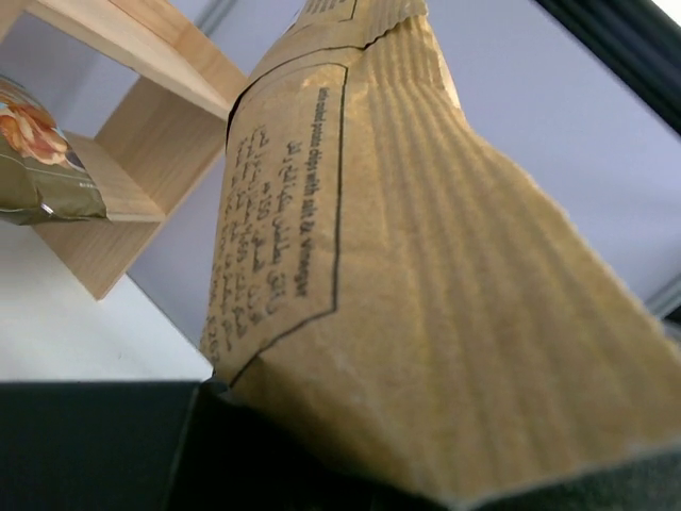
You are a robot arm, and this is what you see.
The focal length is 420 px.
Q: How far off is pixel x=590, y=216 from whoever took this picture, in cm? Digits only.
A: 77.2
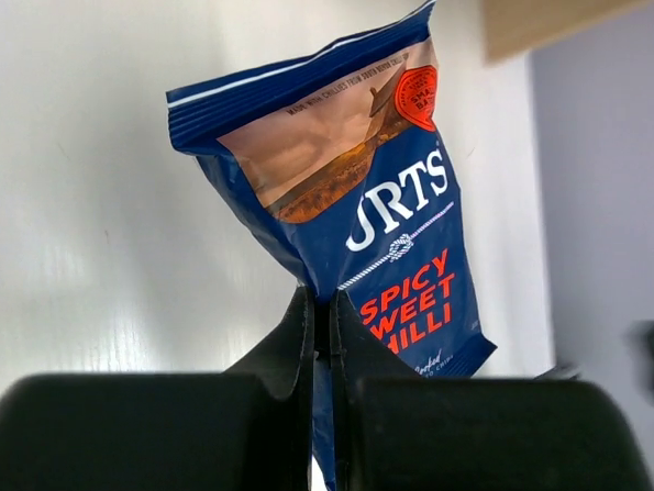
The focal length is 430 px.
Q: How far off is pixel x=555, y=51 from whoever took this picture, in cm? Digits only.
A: 65.0
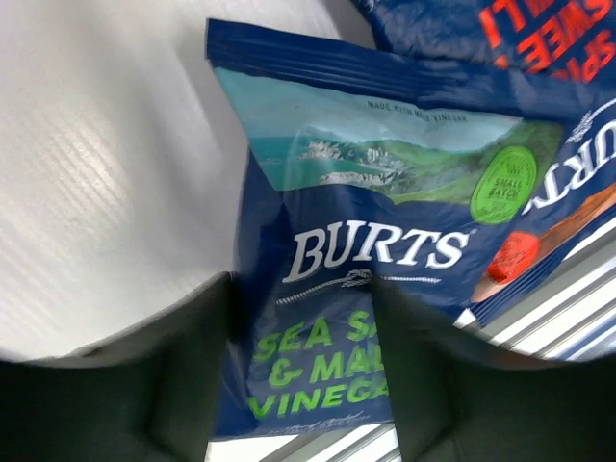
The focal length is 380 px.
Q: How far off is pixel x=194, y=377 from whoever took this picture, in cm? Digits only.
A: 9.4
